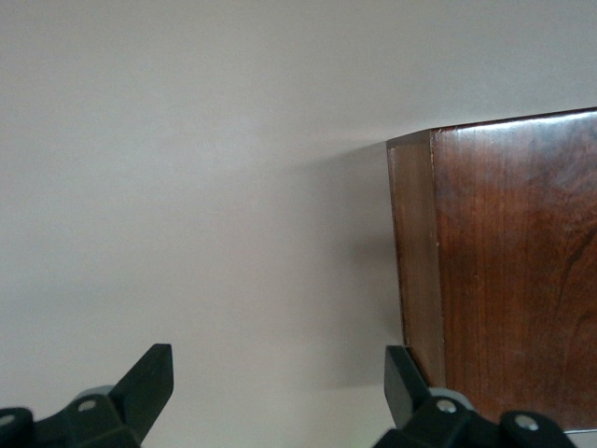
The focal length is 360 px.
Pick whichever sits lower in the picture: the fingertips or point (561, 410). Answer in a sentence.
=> Point (561, 410) is lower in the picture.
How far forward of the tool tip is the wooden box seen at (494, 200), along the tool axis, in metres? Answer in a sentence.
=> Projected onto the approach axis, the distance from the fingertips to the wooden box seen at (494, 200) comes to 0.197 metres.
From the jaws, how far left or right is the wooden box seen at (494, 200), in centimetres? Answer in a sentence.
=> To be in line with the wooden box seen at (494, 200), the fingertips should slide 20.0 centimetres to the right.
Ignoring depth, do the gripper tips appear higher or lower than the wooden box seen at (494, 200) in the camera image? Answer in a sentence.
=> In the camera image, the gripper tips appear lower than the wooden box seen at (494, 200).
